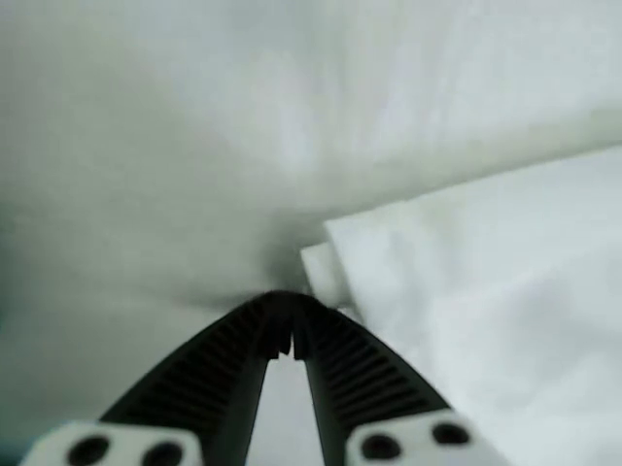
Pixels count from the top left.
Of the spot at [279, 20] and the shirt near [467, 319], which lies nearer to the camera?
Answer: the spot at [279, 20]
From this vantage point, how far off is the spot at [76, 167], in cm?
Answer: about 9.2 cm
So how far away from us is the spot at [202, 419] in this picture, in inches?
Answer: about 3.2 in
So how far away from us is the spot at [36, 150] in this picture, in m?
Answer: about 0.088 m
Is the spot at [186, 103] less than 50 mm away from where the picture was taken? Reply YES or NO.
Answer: NO
